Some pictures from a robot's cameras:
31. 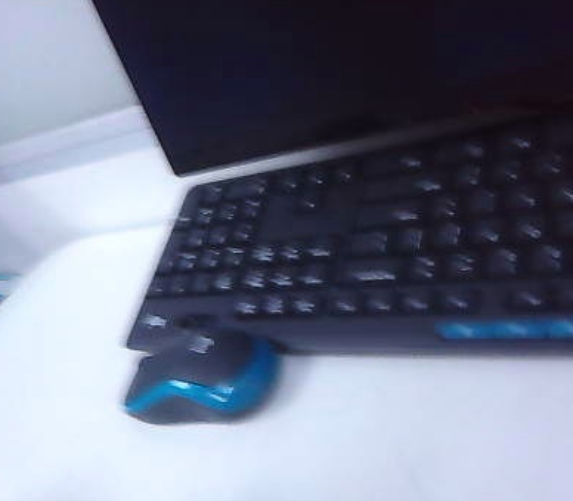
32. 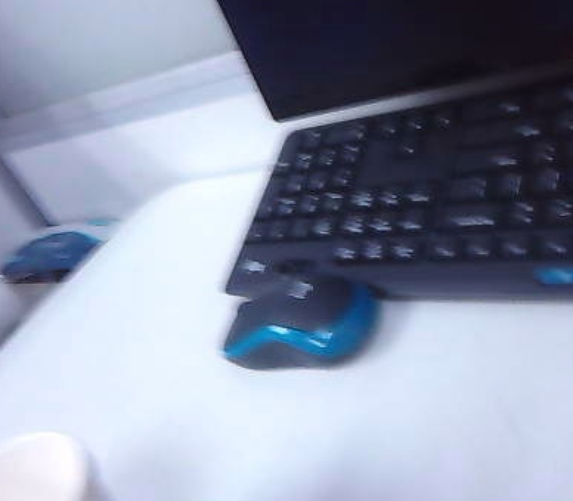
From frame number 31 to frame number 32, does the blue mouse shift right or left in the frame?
right

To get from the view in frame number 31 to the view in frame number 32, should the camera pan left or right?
left

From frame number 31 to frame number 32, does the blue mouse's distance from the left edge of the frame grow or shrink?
grow

